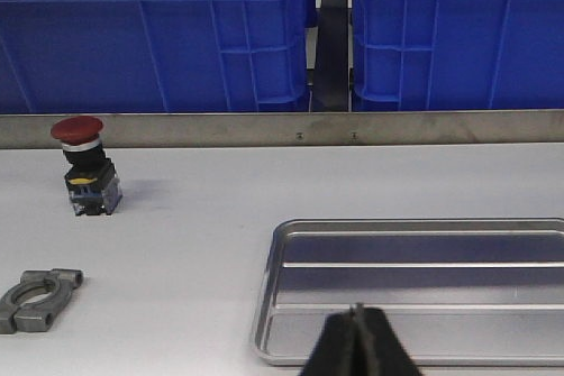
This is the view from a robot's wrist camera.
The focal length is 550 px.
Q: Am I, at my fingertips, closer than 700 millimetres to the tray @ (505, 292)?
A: yes
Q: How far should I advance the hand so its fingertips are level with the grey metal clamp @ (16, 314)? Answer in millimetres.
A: 202 millimetres
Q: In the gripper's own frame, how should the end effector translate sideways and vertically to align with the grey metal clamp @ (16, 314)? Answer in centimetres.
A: 20.7 centimetres to the left; 11.5 centimetres down
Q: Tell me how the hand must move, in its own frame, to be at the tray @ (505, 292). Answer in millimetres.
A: 103 millimetres to the right; 113 millimetres down; 220 millimetres forward
